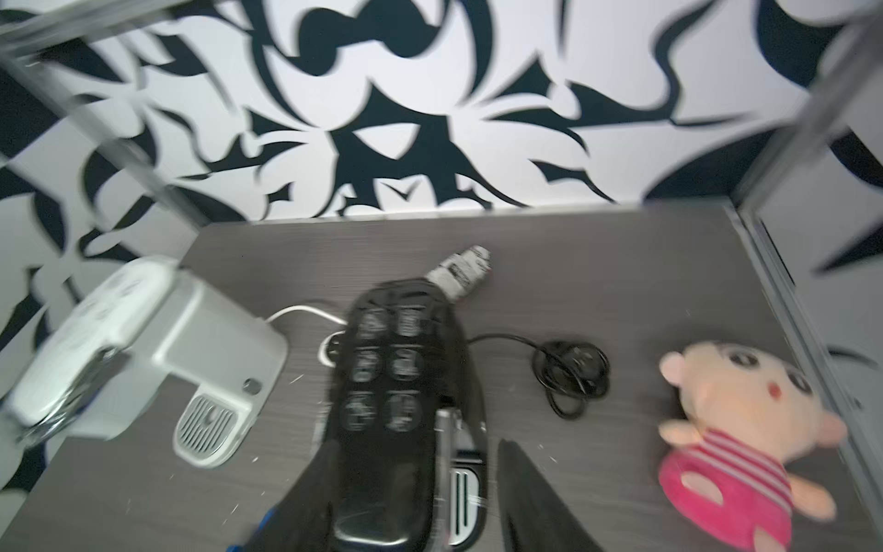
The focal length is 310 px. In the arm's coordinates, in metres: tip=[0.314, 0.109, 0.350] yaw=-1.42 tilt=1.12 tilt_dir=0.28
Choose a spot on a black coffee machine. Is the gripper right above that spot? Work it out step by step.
Black coffee machine: at (396, 406)
Going straight down, the gripper lands at: (498, 507)
Offset right in the picture ≈ -0.047 m
Offset up in the picture ≈ 0.045 m
Picture right, in the arm's axes = (cos(yaw), sin(yaw)) = (cos(-1.42), sin(-1.42)) = (0.150, -0.989)
Picture up, in the arm's axes = (-sin(yaw), cos(yaw)) = (0.989, 0.150)
Move = offset right × picture right + offset up × picture up = -0.047 × (0.150, -0.989) + 0.045 × (0.989, 0.150) = (0.037, 0.053) m
New position = tip + move = (0.314, 0.109) + (0.037, 0.053) = (0.351, 0.162) m
Length of the move = √(0.037² + 0.053²) = 0.065 m
Lined up (within 0.02 m)? 0.065 ≥ 0.02, so no
